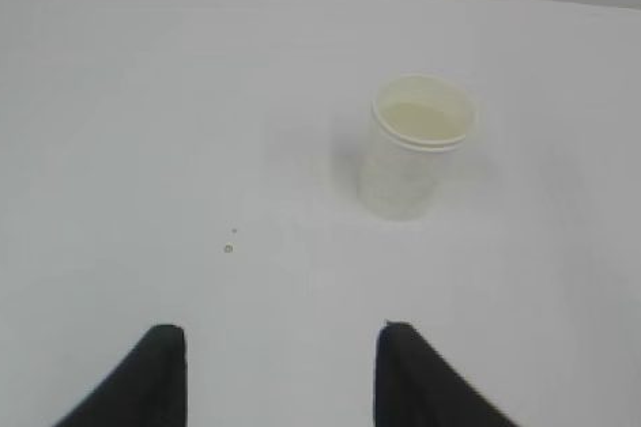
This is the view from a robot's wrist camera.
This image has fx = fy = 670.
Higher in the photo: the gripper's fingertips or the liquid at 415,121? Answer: the liquid at 415,121
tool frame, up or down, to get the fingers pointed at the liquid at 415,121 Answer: down
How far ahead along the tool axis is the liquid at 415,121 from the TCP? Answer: 367 millimeters
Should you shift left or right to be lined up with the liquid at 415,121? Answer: right
